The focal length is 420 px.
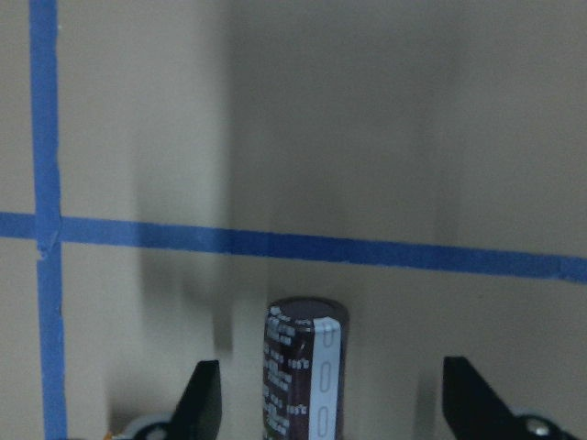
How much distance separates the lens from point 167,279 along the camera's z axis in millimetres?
168

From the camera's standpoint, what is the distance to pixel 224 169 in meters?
0.160

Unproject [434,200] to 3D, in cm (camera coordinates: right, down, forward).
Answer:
(5.1, -0.7, 16.0)

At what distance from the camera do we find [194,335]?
17.1 cm

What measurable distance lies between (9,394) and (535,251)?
0.727ft

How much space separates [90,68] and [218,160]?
0.188ft

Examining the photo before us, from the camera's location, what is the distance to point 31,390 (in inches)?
6.97

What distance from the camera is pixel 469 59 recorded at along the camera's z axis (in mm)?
151

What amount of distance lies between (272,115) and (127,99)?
0.178ft

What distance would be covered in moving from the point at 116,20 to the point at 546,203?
0.172m

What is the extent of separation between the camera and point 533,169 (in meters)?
0.157

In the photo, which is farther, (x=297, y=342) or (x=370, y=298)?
(x=370, y=298)

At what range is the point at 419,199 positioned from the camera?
16.0 cm

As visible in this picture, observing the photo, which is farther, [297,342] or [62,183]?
[62,183]

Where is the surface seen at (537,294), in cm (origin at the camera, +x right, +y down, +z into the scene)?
(9.3, 2.9, 16.5)

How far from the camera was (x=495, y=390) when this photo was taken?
17.2cm

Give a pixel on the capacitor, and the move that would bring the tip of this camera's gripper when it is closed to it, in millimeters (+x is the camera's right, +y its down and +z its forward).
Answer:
[303, 367], offset (-10, -10, -22)
